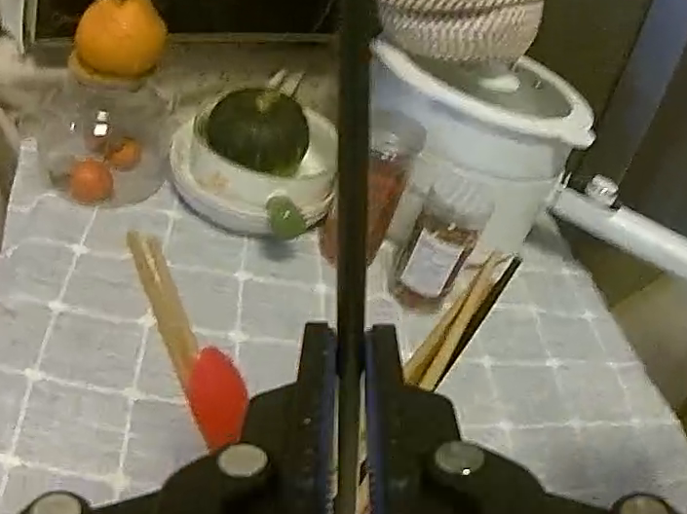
Input: Sliding the camera sideways to get the white pot at (501, 127) out of the shot quickest, which way should it move, left or right?
Output: Left.
Input: Which way should the white pot at (501, 127) slide to reach the nearer side edge of the photo, right or left?
Output: Right.
